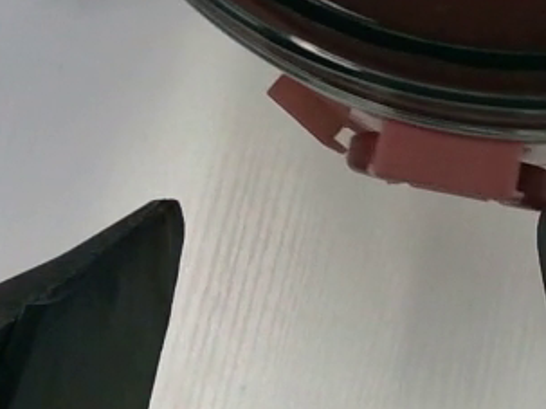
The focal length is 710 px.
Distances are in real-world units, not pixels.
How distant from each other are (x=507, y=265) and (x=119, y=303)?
167 mm

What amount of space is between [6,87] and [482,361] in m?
0.216

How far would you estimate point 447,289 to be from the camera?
9.95 inches

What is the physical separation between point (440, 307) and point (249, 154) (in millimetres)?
91

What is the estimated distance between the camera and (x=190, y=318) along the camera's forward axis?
0.279m

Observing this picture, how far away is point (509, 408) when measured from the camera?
24.7cm

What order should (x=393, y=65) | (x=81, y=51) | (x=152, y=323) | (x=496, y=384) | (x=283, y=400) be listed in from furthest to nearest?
(x=81, y=51) → (x=283, y=400) → (x=496, y=384) → (x=152, y=323) → (x=393, y=65)

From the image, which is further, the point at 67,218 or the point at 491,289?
the point at 67,218

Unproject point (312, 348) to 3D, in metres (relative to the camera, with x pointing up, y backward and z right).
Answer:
(-0.052, -0.266, 0.015)

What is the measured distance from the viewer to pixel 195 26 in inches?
10.98

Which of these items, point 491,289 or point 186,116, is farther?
point 186,116

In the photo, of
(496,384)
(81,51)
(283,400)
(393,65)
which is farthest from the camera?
(81,51)

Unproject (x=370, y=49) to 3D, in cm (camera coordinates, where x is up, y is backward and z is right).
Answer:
(2.0, -8.7, 1.2)

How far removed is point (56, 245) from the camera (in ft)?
0.964

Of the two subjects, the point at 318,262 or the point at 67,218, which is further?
the point at 67,218

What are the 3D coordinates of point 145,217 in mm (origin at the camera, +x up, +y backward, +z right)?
(-2, -138, -24)

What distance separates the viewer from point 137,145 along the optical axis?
28.5 centimetres

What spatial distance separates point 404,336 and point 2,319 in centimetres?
18.6

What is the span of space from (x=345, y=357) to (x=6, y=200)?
149mm

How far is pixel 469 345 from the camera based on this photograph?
25.1cm

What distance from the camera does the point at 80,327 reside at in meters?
0.105

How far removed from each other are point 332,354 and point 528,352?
0.231 ft

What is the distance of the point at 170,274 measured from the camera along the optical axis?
0.151 metres
